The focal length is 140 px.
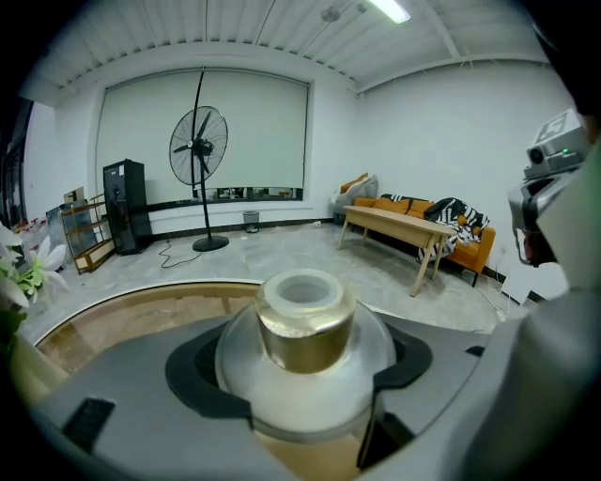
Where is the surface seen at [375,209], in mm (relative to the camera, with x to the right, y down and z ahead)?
(769, -328, 1382)

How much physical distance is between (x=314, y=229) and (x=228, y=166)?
1.648 meters

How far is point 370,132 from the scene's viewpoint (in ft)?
7.081

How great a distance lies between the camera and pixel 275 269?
1130 millimetres

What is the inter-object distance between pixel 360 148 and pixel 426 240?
2.576 meters

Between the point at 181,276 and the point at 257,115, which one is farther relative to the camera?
the point at 257,115

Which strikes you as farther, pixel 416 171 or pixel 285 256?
pixel 416 171

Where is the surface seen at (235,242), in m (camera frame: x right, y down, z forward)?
(-0.799, 0.022, 1.601)

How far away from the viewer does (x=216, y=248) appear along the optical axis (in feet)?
4.586

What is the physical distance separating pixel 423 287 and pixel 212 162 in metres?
2.160

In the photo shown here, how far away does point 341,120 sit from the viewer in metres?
2.138

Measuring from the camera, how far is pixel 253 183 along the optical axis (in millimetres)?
2099

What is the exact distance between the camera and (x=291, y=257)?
1.323 metres

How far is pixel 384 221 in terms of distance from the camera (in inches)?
37.83

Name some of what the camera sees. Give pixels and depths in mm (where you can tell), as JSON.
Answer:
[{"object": "wooden bench table", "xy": [399, 224], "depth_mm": 856}, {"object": "standing fan", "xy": [200, 141], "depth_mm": 1043}, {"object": "gold collar", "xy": [304, 324]}]

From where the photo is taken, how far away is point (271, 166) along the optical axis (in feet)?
7.002

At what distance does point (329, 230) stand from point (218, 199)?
185.9 cm
